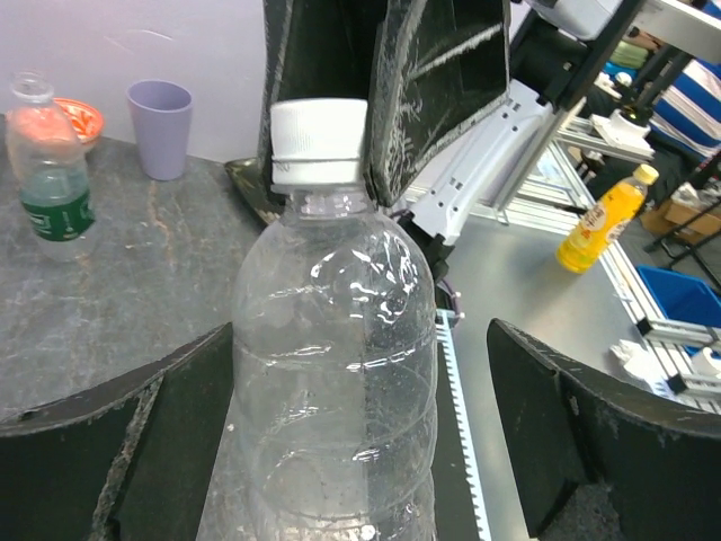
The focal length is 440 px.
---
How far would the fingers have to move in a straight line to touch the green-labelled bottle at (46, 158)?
About 17.7 in from the green-labelled bottle at (46, 158).
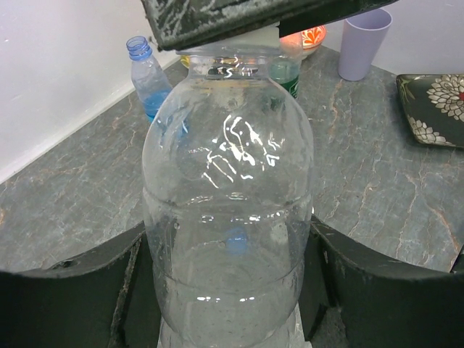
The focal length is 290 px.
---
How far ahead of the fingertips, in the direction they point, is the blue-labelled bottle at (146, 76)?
Estimated 11.8 in.
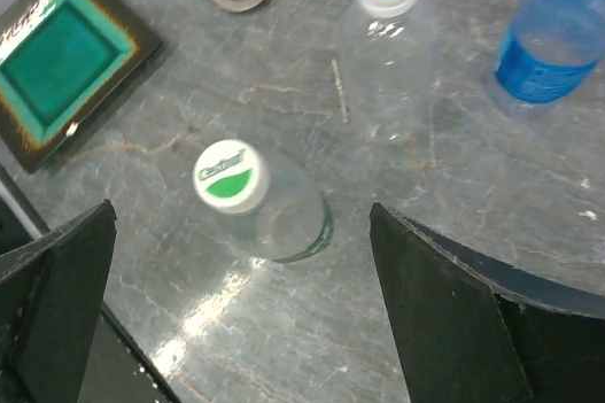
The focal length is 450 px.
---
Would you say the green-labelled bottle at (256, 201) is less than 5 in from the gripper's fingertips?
Yes
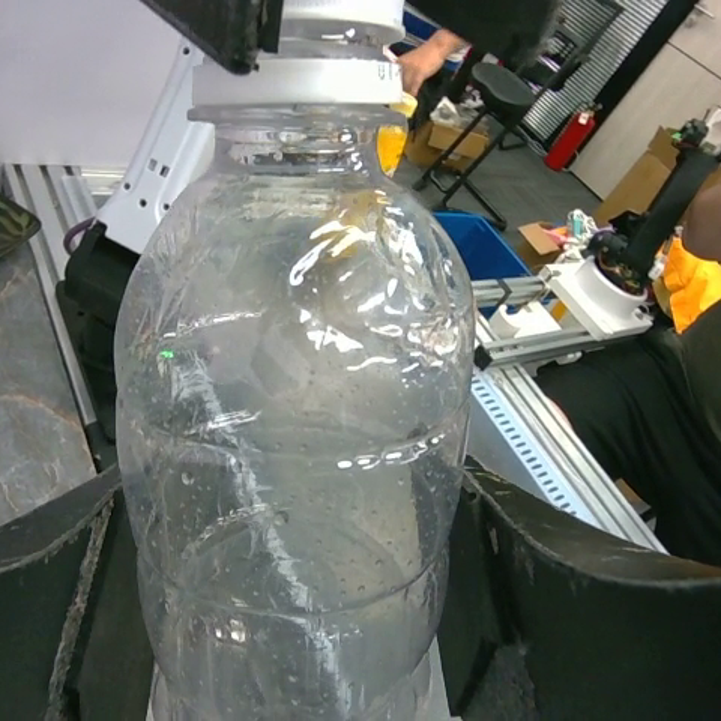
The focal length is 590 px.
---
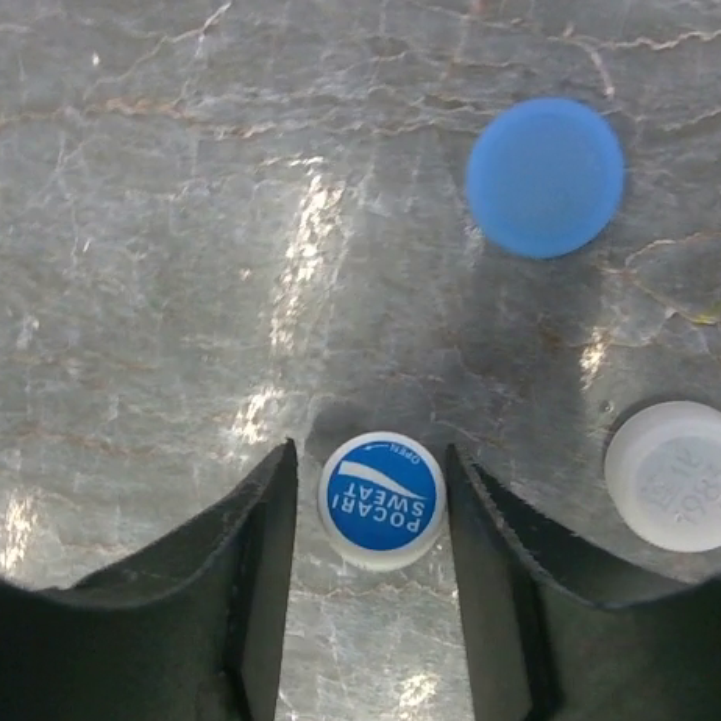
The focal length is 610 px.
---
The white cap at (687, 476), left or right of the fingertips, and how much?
Looks like 2.7 in right.
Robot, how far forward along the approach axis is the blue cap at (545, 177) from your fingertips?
It's 1.2 in.
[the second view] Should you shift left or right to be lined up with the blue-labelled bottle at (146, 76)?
Left, I think.
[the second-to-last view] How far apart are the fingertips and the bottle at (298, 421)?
That's about 3.0 in.
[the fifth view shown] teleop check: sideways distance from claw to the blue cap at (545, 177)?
It comes to 1.4 in right.
